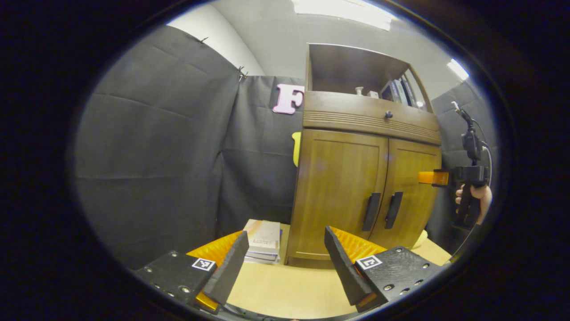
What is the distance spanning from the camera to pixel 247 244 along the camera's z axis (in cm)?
11.9

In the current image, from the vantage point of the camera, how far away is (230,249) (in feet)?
0.281

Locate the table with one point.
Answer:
(290, 290)

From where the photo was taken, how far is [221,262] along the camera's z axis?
66 millimetres

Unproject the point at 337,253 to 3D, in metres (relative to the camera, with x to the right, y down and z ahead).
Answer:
(0.040, 0.078, 0.083)

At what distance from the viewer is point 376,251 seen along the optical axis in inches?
2.69

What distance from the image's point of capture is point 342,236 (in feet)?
0.334

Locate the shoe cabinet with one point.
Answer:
(352, 178)

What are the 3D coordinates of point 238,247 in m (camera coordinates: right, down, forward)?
(-0.038, 0.080, 0.094)

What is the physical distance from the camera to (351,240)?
9.3cm

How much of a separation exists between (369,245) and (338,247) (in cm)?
2.6

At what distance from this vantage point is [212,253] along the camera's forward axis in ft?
0.248

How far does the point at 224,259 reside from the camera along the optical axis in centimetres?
7.1
